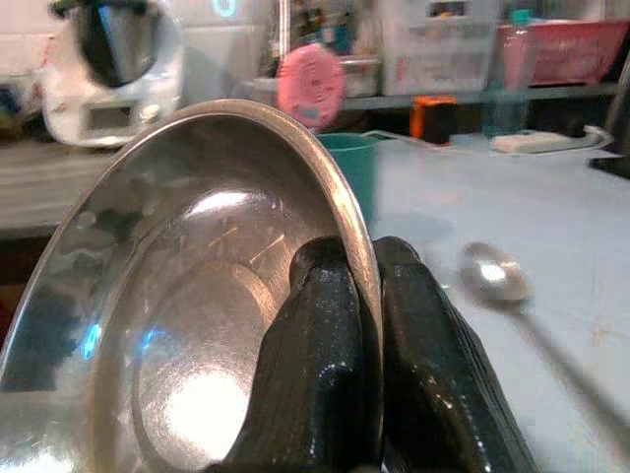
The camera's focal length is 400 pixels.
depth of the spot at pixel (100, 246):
165 millimetres
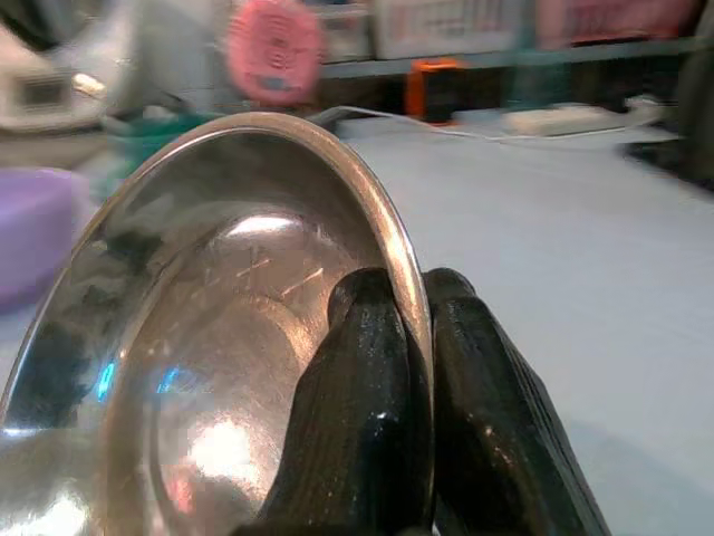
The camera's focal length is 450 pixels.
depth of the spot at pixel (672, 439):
175 millimetres
